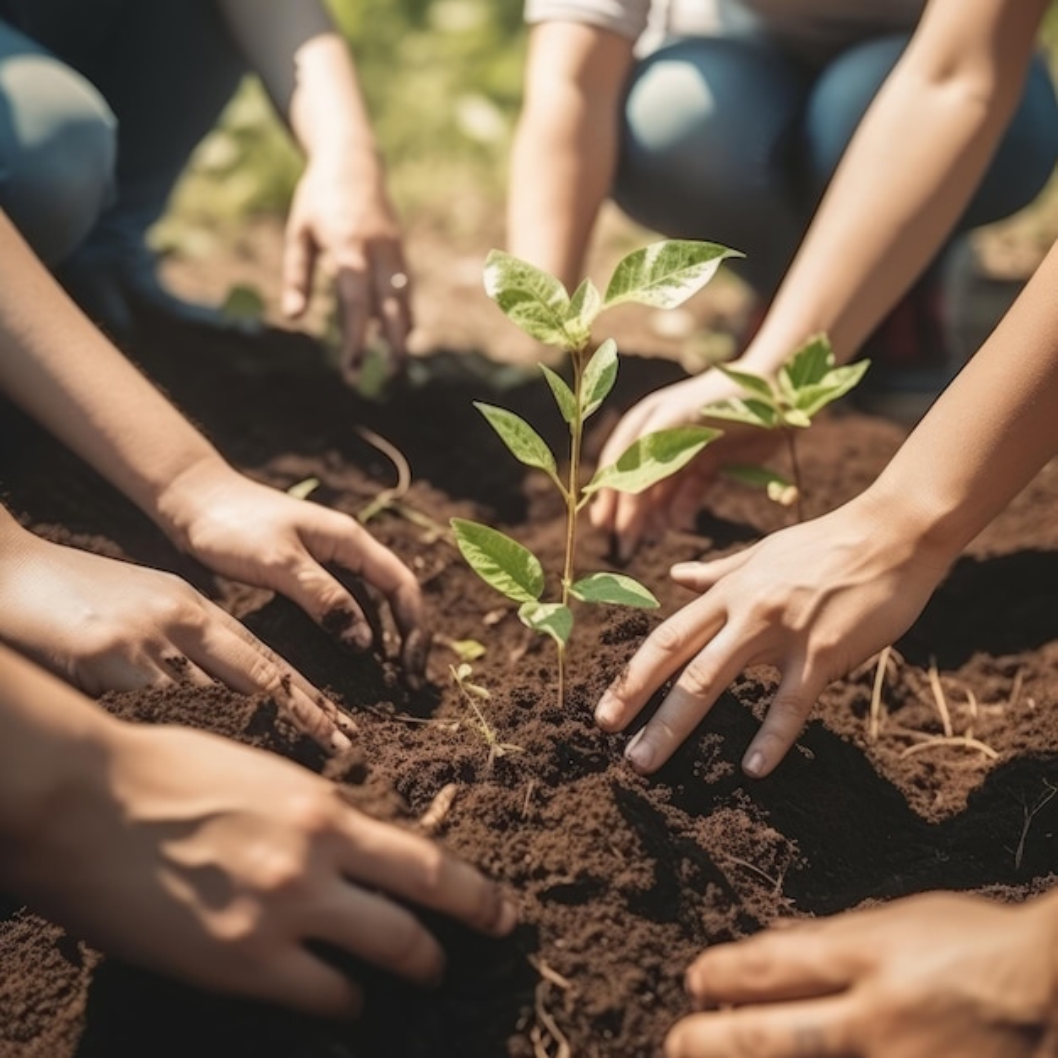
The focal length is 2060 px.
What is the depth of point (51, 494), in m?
1.306
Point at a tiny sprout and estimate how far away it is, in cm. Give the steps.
Position in the image: (577, 403)
Edge pixels: (560, 703), (624, 257)
Size in pixels = sqrt((624 - 560)^2 + (703 - 257)^2) = 451 px
Real size: about 23.0 cm
Distance = focal length * real size / size in pixels = 2060 * 23.0 / 451 = 105.1 cm
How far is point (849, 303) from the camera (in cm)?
133.4
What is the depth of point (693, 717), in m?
1.066
